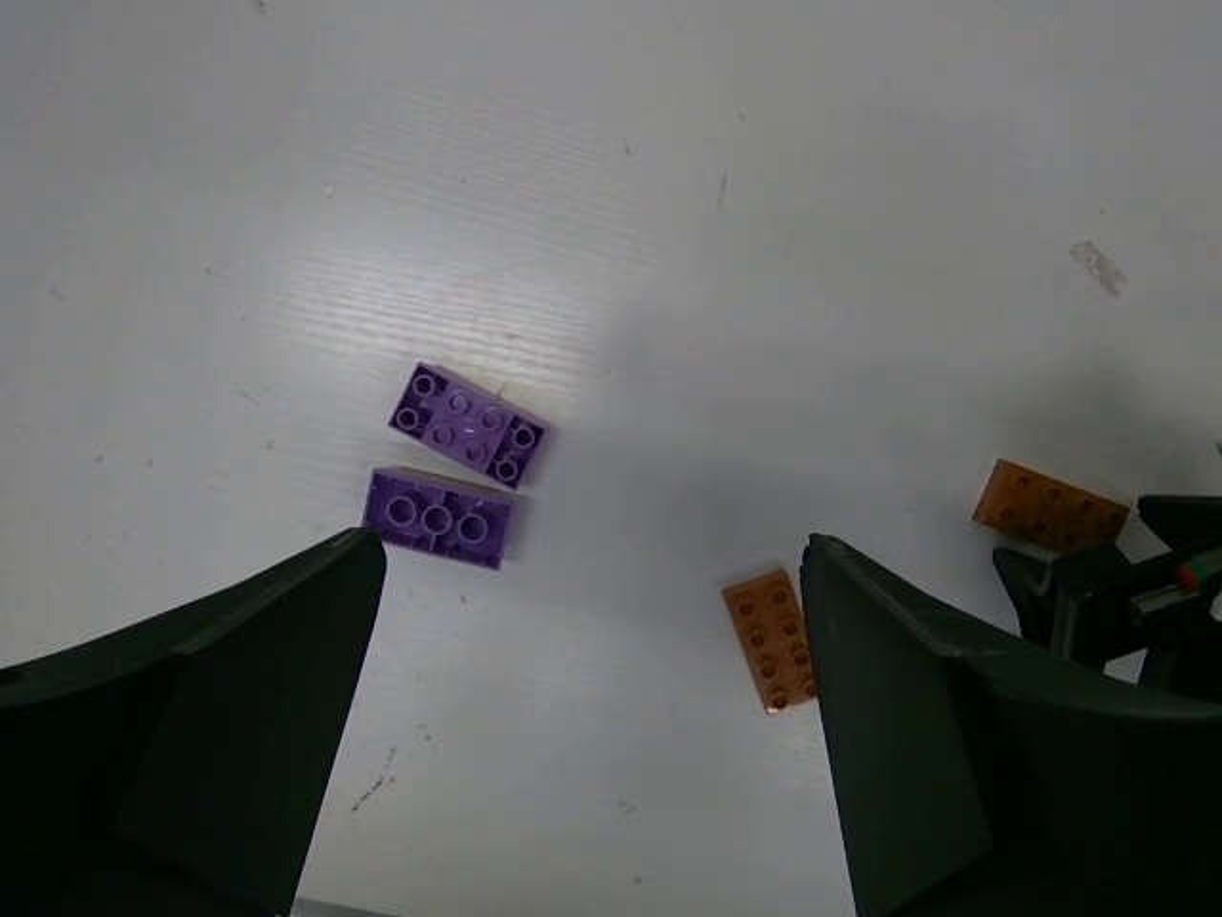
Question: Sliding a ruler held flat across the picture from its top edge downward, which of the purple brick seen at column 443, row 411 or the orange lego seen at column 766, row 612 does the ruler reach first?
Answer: The purple brick.

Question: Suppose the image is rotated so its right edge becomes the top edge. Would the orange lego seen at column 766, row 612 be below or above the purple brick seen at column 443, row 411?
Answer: Above.

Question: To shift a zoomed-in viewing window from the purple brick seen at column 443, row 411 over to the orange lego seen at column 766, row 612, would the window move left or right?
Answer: Right.

